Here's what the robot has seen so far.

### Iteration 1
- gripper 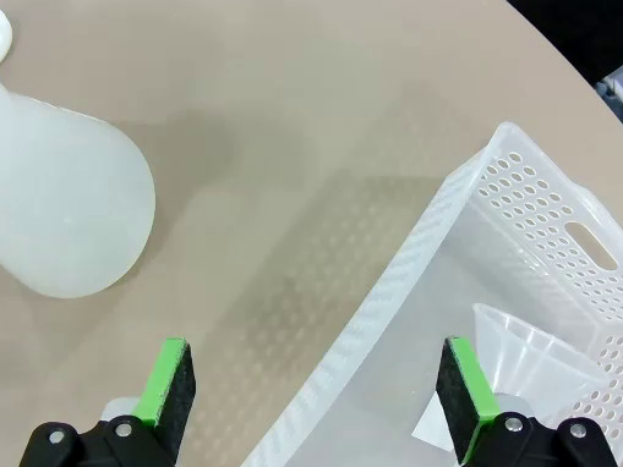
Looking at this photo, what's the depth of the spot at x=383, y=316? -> About 8 in
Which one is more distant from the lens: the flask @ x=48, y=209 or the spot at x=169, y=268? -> The spot at x=169, y=268
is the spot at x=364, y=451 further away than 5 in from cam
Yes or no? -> Yes
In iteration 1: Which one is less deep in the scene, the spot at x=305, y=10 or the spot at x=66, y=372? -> The spot at x=66, y=372
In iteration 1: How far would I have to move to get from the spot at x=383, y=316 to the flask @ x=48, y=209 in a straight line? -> About 6 in

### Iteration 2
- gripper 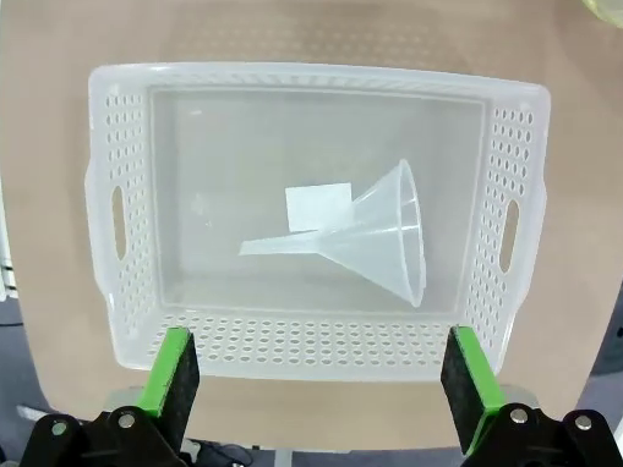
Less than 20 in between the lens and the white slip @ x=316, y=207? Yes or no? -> Yes
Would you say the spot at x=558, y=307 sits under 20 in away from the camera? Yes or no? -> Yes
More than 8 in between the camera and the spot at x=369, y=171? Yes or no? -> Yes

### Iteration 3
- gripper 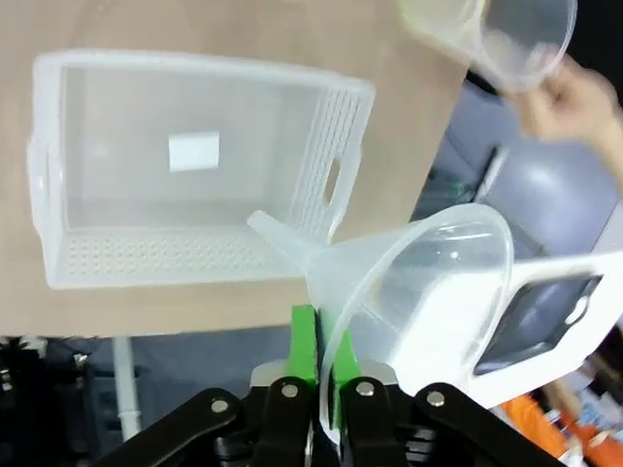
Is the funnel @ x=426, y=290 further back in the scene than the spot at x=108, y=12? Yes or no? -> No
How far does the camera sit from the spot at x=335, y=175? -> About 20 in
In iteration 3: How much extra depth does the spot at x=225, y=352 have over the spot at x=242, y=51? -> About 55 in
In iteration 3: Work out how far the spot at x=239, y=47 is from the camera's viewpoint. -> About 15 in

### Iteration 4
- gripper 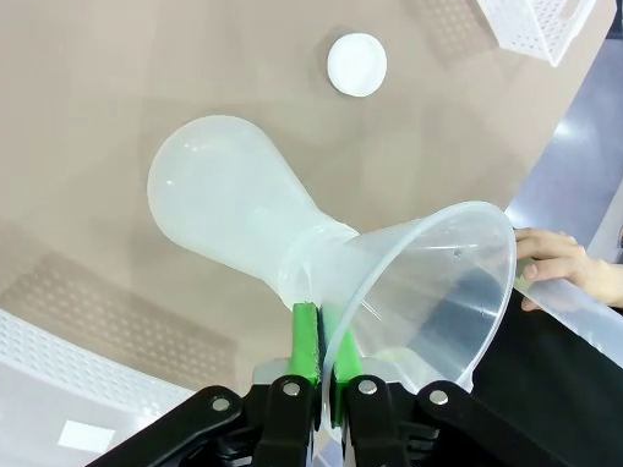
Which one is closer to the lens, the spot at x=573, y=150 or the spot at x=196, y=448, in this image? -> The spot at x=196, y=448

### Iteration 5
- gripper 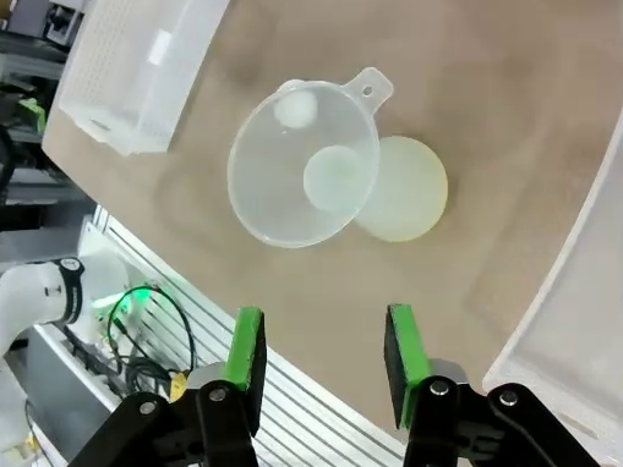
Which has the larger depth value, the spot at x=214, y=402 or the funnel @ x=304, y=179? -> The funnel @ x=304, y=179

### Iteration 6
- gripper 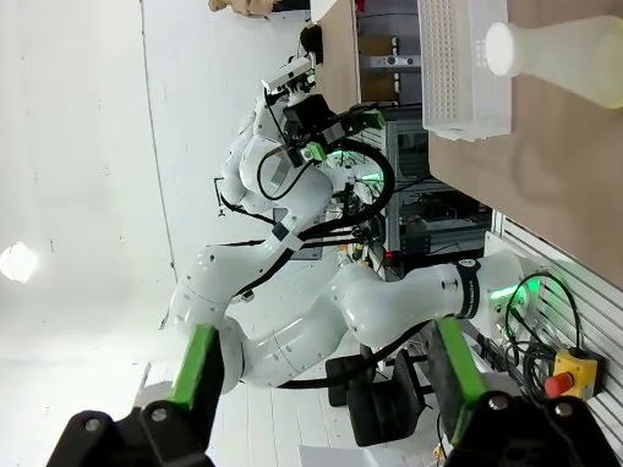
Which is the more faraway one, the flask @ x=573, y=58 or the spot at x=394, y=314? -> The spot at x=394, y=314
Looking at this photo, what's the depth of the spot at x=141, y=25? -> About 148 in
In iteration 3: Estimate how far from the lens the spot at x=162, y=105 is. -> About 15 in
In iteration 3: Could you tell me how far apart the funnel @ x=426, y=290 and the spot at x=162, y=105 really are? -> About 13 in
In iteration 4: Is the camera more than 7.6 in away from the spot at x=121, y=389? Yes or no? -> Yes
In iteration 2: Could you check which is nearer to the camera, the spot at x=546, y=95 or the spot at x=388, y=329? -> The spot at x=546, y=95
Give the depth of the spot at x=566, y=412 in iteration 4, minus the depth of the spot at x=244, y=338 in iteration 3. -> -55 in
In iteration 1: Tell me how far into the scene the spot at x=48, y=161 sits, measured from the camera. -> About 5 in
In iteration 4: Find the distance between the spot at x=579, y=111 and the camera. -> About 88 in
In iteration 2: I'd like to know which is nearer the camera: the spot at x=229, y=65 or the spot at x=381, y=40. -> The spot at x=229, y=65
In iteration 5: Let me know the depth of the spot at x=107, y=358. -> About 33 in
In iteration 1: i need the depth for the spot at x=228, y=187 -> About 10 in
